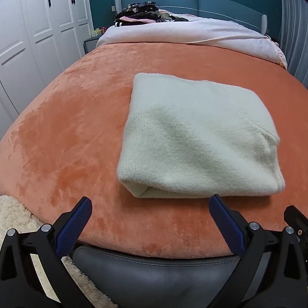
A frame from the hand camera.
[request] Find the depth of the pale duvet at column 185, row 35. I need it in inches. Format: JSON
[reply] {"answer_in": 28.8}
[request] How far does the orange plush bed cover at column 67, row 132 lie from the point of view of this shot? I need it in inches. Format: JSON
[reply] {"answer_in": 10.2}
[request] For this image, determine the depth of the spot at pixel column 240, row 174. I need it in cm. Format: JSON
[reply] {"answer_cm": 15.3}
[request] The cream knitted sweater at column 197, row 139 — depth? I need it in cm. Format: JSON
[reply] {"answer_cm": 16.1}
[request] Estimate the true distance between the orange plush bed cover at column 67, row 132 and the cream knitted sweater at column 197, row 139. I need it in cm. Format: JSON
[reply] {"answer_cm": 24.9}
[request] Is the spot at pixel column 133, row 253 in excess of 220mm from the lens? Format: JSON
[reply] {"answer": false}
